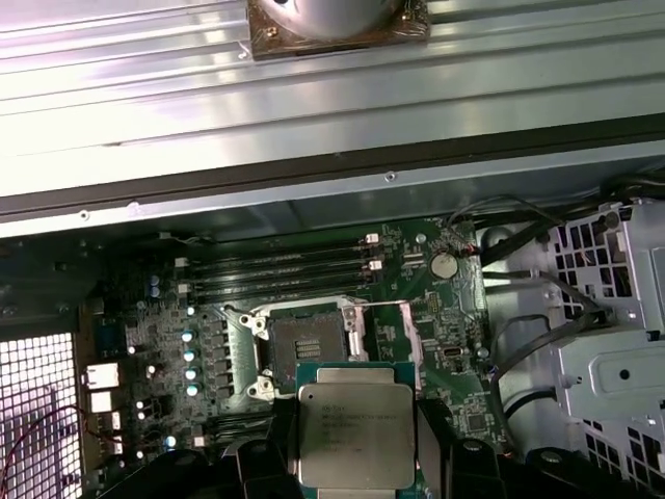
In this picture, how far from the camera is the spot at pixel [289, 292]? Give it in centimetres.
32.5 centimetres
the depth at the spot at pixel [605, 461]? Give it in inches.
11.7 inches
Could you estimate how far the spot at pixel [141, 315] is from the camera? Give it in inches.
12.9 inches
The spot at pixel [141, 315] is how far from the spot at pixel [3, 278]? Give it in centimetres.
12.7 centimetres
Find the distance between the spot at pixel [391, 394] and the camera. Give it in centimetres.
14.7 centimetres
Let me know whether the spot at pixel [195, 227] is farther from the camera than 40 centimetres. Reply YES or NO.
NO
